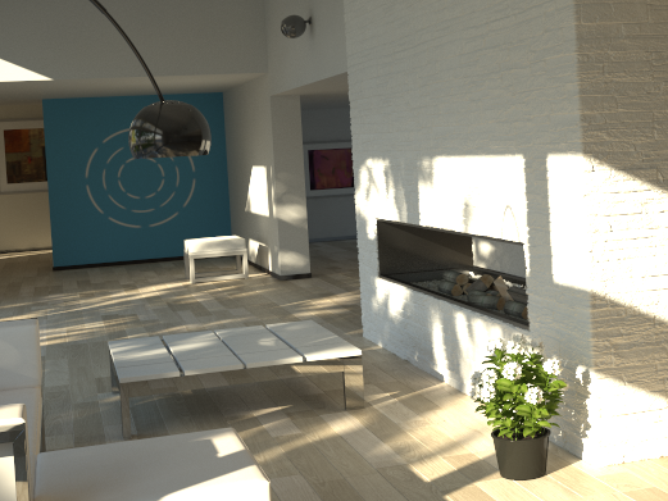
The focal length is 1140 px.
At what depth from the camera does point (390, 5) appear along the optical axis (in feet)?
22.7

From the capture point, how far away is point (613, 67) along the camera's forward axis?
453 cm

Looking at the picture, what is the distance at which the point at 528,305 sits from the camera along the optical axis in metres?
5.19

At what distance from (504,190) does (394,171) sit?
1855mm

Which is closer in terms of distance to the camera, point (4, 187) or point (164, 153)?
point (164, 153)

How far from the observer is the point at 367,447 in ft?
17.2

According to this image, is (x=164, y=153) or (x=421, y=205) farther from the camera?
(x=421, y=205)

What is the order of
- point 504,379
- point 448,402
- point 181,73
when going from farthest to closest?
point 181,73 → point 448,402 → point 504,379

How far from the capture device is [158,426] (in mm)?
5990

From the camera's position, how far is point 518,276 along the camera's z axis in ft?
35.2

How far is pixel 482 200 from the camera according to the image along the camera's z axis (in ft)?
18.6

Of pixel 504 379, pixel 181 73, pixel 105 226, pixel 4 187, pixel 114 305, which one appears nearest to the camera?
pixel 504 379

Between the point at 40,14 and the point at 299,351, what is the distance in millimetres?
6583

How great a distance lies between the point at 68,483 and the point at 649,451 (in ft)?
7.74

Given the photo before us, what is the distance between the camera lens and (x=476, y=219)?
227 inches

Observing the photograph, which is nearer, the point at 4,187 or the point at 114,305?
the point at 114,305

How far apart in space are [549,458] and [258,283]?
24.3ft

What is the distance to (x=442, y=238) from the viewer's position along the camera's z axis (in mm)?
7812

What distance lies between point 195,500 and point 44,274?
1153cm

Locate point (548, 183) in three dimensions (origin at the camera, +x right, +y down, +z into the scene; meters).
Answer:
(0.93, -0.29, 4.86)

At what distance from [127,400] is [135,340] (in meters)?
1.17

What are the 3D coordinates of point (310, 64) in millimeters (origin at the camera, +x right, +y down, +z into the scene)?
(-202, -1633, 9967)

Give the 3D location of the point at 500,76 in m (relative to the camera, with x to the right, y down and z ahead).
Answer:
(0.78, -0.82, 5.27)
